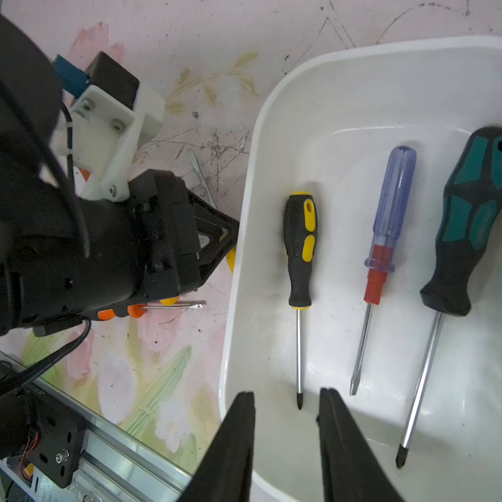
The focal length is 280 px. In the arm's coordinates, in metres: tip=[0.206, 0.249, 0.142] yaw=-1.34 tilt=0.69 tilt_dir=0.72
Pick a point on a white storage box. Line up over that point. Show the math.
White storage box: at (385, 69)
Where the gripper would land: (347, 339)
Gap right in the image ≈ 0.035 m
Gap up in the image ≈ 0.158 m
Image right, in the arm's axes = (cos(yaw), sin(yaw)) = (cos(-1.34), sin(-1.34)) = (0.229, -0.973)
Image up, in the arm's axes = (-sin(yaw), cos(yaw)) = (0.973, 0.229)
Move = gap right × image right + gap up × image up = 0.035 × (0.229, -0.973) + 0.158 × (0.973, 0.229) = (0.162, 0.002) m
Target = tip + move = (0.206, 0.249) + (0.162, 0.002) = (0.368, 0.251) m
Length of the move = √(0.162² + 0.002²) = 0.162 m
Lined up before moving (within 0.02 m)? 0.162 ≥ 0.02, so no
